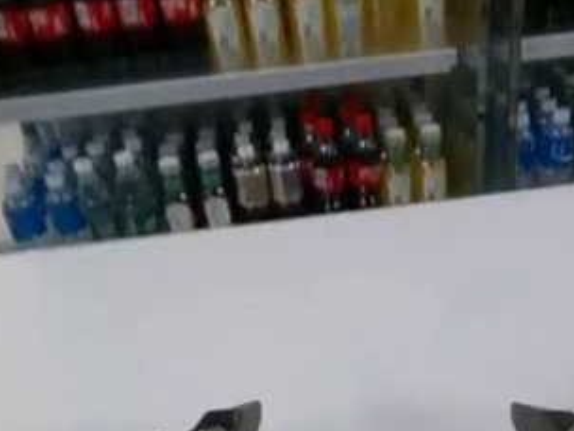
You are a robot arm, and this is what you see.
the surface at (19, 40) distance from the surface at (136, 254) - 77.1 cm
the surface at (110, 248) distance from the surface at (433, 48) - 82.2 cm
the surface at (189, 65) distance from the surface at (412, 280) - 83.3 cm
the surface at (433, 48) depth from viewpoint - 112.1 cm
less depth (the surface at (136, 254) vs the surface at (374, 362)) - the surface at (374, 362)
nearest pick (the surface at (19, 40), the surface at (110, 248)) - the surface at (110, 248)
